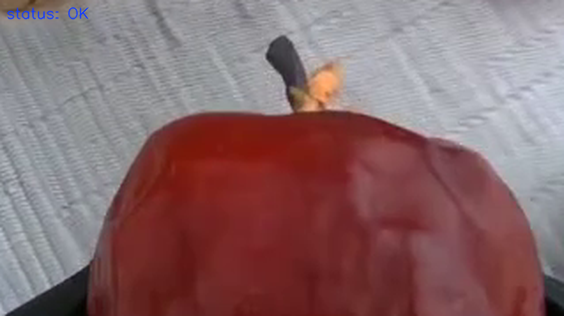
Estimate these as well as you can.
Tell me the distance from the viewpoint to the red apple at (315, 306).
6.8 centimetres
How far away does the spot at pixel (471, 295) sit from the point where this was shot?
7.2 centimetres
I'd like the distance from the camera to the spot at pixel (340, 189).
7.3 centimetres
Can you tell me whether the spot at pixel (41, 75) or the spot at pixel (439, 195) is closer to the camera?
the spot at pixel (439, 195)
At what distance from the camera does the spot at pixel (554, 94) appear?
15.4 centimetres
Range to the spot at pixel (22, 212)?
13.6 centimetres
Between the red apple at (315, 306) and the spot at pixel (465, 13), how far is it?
11.6 centimetres
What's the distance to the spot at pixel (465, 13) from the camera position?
15.9 centimetres
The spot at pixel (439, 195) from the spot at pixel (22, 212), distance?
10.3 centimetres
